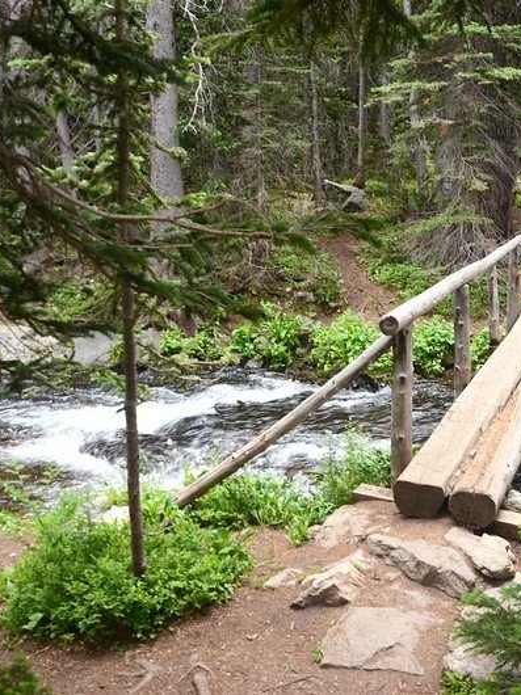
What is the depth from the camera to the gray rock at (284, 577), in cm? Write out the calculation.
Edge pixels: (262, 584), (302, 572)
Physical size across the line of sight: about 28.8 cm
Size in pixels = sqrt((302 - 262)^2 + (584 - 572)^2) = 42 px
Focal length: about 700 px
Depth = focal length * physical size / size in pixels = 700 * 28.8 / 42 = 480.0 cm
